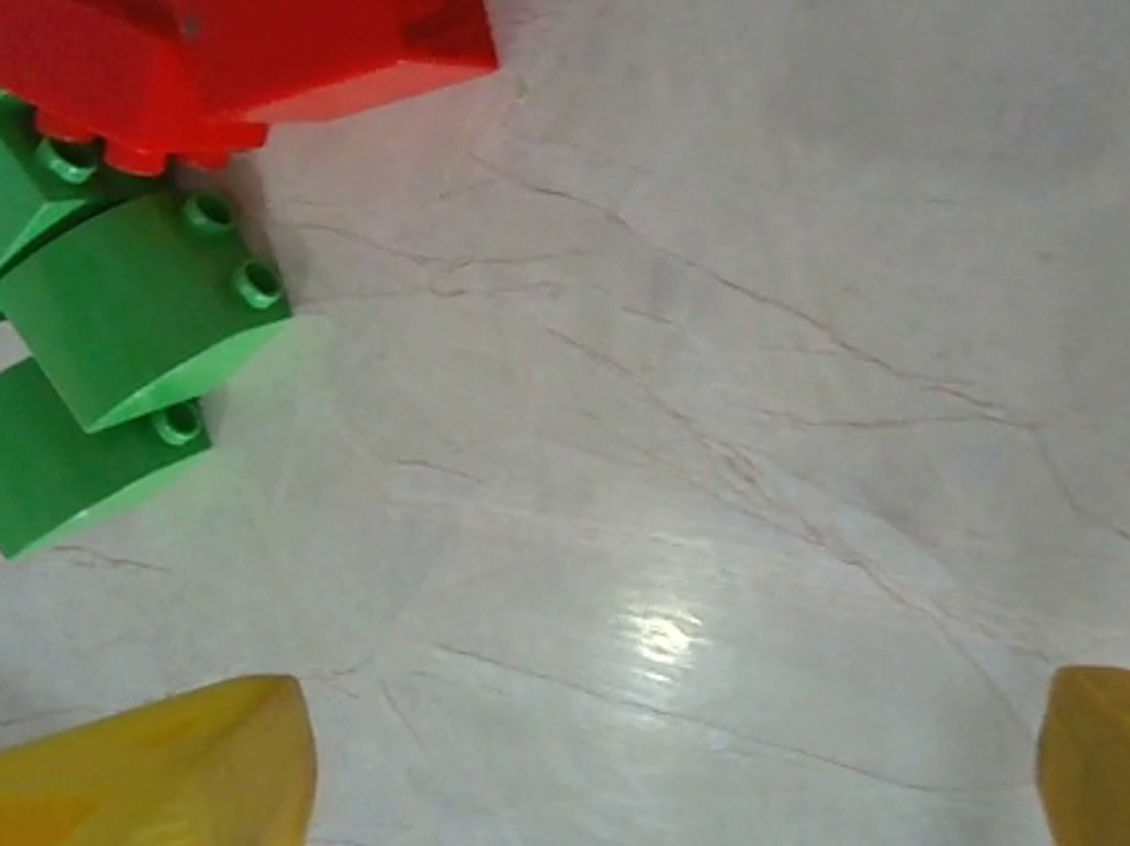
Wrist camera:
(1) Counting pixel columns from the left edge, does the small red lego at [72, 40] come after the middle column?
Solution: No
(2) Hooking the small red lego at [72, 40] and towing it rightward across the picture would take it which way, toward the centre or away from the centre?
Solution: Toward the centre
